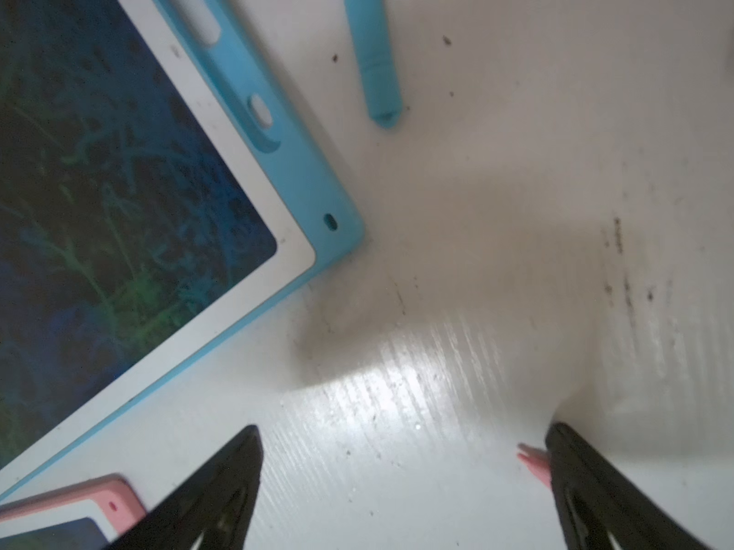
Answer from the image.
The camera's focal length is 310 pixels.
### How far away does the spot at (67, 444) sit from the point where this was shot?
About 15.0 centimetres.

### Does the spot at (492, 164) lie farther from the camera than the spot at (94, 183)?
No

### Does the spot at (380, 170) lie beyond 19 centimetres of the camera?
No

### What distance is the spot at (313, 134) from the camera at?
It's roughly 8.7 centimetres from the lens.

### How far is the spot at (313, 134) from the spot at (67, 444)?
That's roughly 16.9 centimetres.

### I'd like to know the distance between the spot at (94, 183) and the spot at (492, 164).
About 12.4 centimetres, straight-line.

